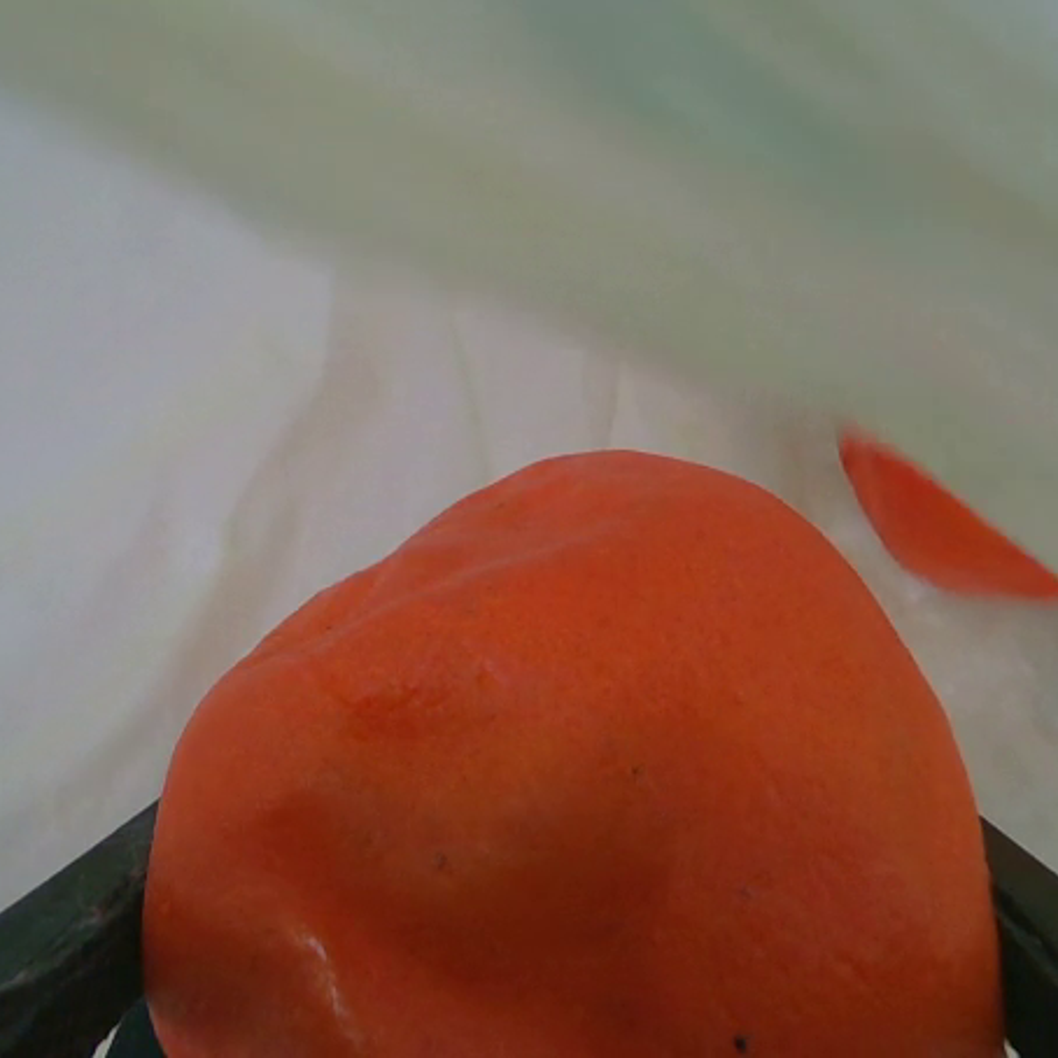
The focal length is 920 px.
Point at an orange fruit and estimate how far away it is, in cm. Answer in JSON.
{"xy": [597, 779], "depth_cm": 7.1}
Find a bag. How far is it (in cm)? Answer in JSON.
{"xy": [903, 185], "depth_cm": 27.6}
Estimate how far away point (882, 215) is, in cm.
27.6
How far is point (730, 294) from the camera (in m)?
0.284
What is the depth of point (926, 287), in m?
0.264
